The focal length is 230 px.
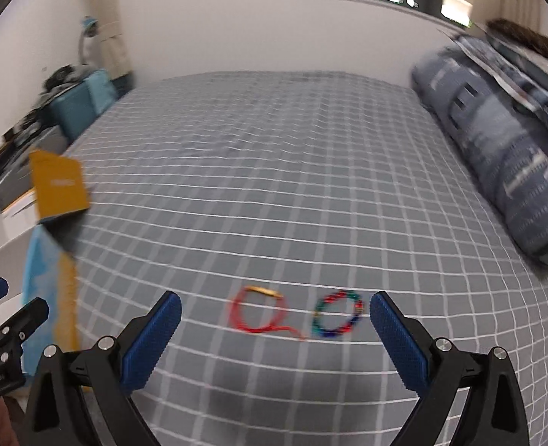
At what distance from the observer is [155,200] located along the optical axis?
427 millimetres

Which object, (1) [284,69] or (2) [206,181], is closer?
(2) [206,181]

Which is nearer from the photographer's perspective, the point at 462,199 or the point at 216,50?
the point at 462,199

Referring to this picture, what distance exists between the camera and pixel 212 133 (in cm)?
61.6

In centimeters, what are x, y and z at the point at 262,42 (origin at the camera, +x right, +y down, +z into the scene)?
(-5.5, -78.8, 79.9)

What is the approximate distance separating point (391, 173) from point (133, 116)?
95.7 centimetres

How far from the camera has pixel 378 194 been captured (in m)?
0.42

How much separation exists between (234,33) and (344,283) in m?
1.07

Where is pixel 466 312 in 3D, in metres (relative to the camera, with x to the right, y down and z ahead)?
(0.276, 0.126, 0.233)

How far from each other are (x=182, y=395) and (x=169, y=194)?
1.196ft

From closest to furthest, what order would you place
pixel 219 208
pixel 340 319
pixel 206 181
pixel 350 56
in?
1. pixel 340 319
2. pixel 219 208
3. pixel 206 181
4. pixel 350 56

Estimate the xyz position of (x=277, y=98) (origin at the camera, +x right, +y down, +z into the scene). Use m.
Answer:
(0.012, -0.439, 0.747)

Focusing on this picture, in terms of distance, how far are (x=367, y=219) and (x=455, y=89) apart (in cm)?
56.9

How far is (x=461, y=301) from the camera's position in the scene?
0.25 metres

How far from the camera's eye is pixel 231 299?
0.926 feet

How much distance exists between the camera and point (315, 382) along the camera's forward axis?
20.8cm

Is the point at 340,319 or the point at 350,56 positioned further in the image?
the point at 350,56

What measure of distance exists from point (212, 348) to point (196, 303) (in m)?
0.06

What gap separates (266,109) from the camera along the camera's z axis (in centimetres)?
70.5

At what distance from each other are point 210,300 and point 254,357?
93mm

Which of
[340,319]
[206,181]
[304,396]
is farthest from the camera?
[206,181]

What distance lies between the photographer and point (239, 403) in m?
0.19

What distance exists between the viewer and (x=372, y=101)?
70.5 cm
